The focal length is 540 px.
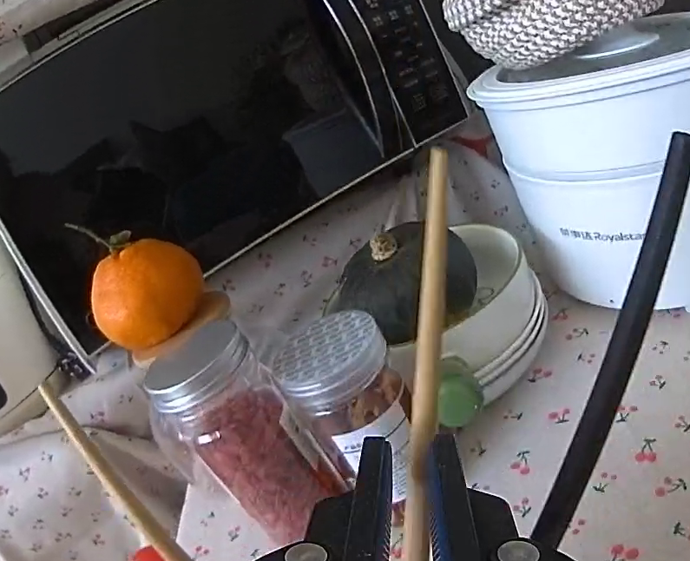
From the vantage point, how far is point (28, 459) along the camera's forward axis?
0.431m

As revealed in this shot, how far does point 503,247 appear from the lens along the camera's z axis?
0.369 meters

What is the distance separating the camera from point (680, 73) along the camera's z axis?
0.769 ft

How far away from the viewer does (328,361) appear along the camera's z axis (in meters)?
0.255

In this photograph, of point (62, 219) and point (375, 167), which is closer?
point (62, 219)

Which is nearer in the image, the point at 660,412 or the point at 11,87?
the point at 660,412

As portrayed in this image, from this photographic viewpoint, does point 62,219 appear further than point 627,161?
Yes

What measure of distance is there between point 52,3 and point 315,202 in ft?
0.999

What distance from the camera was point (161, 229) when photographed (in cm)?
44.5

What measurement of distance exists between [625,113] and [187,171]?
0.345 metres

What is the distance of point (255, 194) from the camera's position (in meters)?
0.476

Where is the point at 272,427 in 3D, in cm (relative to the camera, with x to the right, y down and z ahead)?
(-3.8, 7.5, 26.6)

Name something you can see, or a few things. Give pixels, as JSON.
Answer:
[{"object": "black chopstick", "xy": [624, 330]}, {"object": "slim light wooden chopstick", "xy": [430, 312]}]

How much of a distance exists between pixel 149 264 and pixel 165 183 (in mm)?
127

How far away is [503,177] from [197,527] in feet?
1.640

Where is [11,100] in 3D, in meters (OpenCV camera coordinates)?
(-0.279, -0.151, 0.363)

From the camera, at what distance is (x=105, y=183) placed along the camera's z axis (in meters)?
0.415

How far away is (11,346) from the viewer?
46.5 cm
